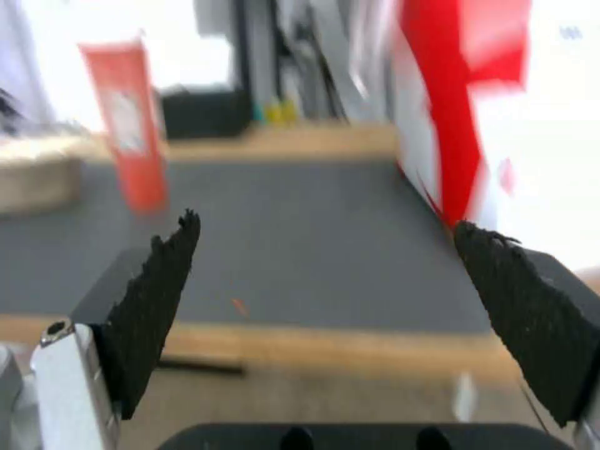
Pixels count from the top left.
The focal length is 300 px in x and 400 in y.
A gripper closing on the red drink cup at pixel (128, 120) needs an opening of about 0.068 m.
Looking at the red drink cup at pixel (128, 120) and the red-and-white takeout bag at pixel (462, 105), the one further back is the red drink cup.
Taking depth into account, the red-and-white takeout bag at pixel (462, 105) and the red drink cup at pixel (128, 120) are 0.396 m apart.
